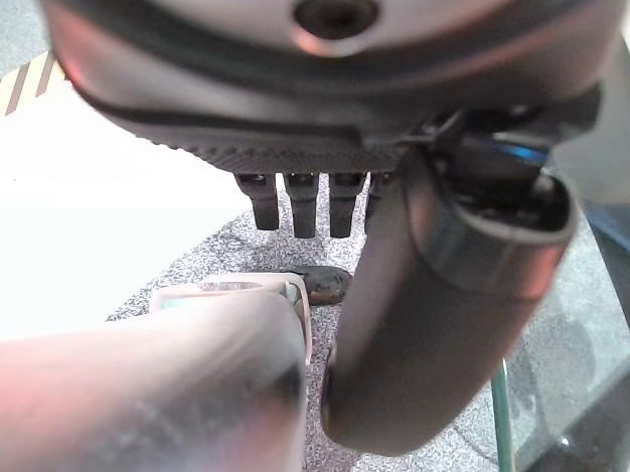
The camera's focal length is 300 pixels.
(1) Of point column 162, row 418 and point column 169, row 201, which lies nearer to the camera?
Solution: Point column 162, row 418.
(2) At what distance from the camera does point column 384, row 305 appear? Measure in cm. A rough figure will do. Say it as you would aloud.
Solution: Five centimetres.
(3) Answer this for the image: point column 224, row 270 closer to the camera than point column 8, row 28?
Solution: Yep.
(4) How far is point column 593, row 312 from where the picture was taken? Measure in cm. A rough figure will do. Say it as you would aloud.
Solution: Fifty-three centimetres.
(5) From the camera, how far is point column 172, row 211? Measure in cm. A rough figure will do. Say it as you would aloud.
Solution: Fifty-two centimetres.
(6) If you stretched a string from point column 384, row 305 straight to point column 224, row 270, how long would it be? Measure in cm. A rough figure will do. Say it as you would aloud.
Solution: Forty-eight centimetres.
